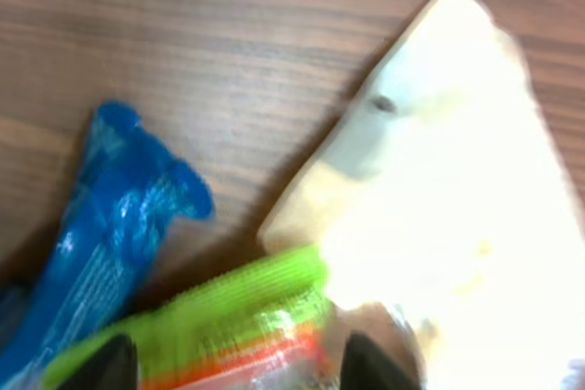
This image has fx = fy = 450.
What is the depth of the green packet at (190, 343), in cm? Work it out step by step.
Real size ≈ 3.3 cm
Endpoints: (174, 299), (203, 376)
Size in pixels = √((203 - 174)² + (376 - 299)²) = 82 px
Depth = focal length × real size / size in pixels = 450 × 3.3 / 82 = 18.1 cm
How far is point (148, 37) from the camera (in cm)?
18.3
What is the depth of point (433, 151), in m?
0.176
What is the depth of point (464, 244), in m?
0.179
